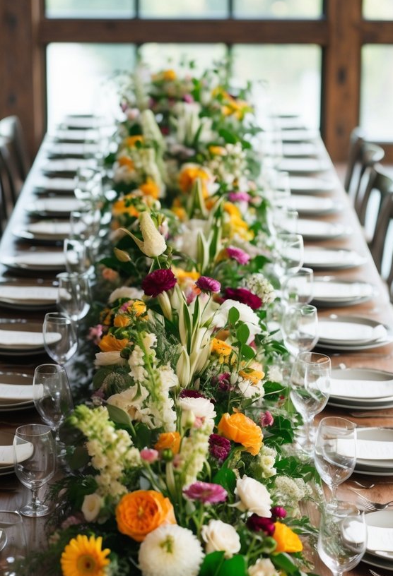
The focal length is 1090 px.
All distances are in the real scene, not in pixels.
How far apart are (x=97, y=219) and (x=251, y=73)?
5.01m

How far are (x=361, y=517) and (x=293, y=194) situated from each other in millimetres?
3268

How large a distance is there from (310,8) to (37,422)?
637 cm

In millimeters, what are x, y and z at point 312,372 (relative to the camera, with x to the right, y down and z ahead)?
(244, 177, 2296)

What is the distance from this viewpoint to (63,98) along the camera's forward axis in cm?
855

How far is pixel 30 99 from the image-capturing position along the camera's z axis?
824 cm

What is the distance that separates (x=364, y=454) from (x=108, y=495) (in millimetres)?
907

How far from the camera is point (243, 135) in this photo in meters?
4.81

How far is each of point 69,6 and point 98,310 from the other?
5.84 meters

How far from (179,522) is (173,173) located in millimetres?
2557

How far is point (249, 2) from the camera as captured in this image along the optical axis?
8340 mm

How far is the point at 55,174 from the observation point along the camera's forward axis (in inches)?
205

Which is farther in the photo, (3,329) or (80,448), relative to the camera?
(3,329)

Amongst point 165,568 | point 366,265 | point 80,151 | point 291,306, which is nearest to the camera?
point 165,568

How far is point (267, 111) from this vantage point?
17.9 ft

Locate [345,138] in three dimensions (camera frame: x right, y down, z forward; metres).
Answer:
(1.15, -1.16, 8.51)

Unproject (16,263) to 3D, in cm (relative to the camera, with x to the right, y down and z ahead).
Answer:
(-62, -8, 376)

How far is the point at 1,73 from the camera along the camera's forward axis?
821 cm

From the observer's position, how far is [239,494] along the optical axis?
1.73m

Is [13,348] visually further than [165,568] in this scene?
Yes

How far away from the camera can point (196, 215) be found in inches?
133

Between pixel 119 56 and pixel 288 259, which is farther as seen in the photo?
pixel 119 56

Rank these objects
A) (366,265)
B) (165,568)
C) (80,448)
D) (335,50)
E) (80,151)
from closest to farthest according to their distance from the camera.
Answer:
(165,568) < (80,448) < (366,265) < (80,151) < (335,50)
